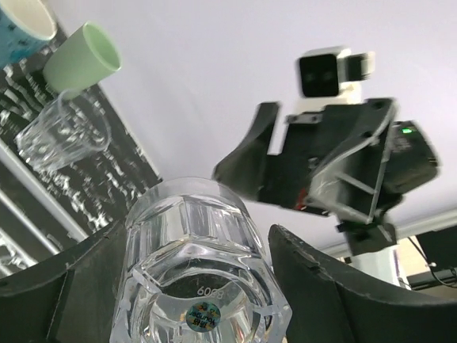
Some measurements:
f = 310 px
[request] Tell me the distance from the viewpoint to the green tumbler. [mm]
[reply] It's about 446 mm away.
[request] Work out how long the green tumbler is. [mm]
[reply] 121 mm or so.
